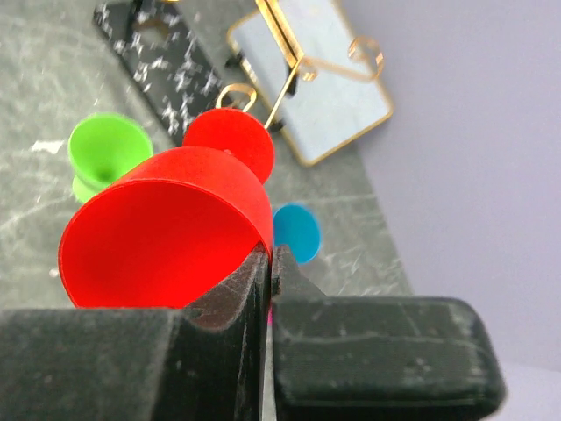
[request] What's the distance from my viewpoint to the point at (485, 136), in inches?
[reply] About 22.7 in
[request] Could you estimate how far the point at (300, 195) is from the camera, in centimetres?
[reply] About 69.5 cm
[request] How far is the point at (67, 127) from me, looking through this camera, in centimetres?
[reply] About 49.8 cm
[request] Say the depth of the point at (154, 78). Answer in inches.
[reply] About 22.1 in
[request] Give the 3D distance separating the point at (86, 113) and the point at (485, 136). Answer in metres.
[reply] About 0.640 m
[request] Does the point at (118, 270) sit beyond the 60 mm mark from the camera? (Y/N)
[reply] Y
